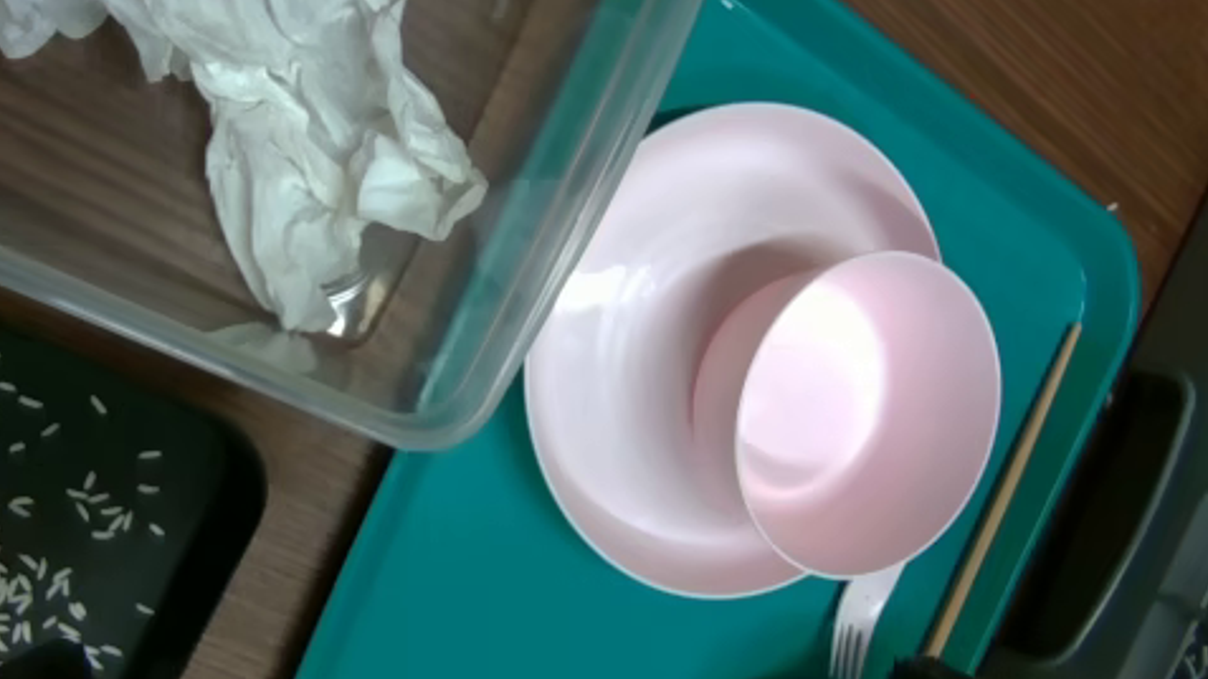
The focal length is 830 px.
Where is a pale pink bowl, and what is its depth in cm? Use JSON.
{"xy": [852, 363], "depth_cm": 34.2}
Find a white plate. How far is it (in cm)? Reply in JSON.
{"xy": [761, 193], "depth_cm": 31.7}
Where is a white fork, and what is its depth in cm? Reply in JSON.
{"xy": [857, 611], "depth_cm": 36.4}
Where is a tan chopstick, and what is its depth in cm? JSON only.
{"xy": [1072, 338], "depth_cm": 38.7}
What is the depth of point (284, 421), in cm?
28.0
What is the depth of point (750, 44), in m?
0.311
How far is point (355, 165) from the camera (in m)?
0.250
